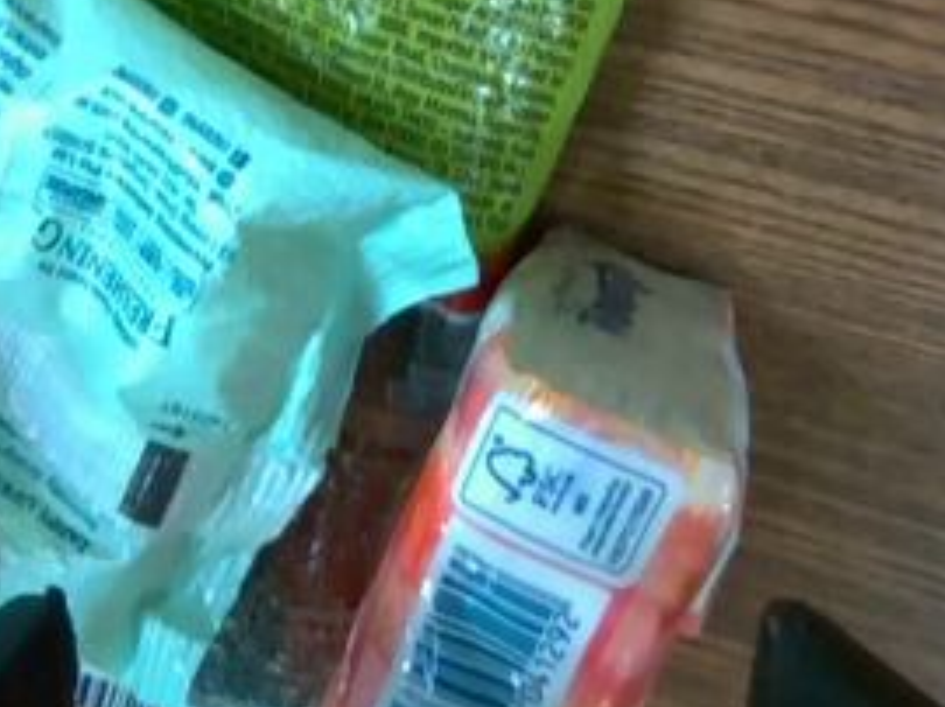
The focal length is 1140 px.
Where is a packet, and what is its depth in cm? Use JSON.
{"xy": [554, 558], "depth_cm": 10.3}
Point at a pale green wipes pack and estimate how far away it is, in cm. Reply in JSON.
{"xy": [19, 243], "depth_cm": 11.9}
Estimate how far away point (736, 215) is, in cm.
14.3
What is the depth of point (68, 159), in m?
0.114
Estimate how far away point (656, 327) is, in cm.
12.4
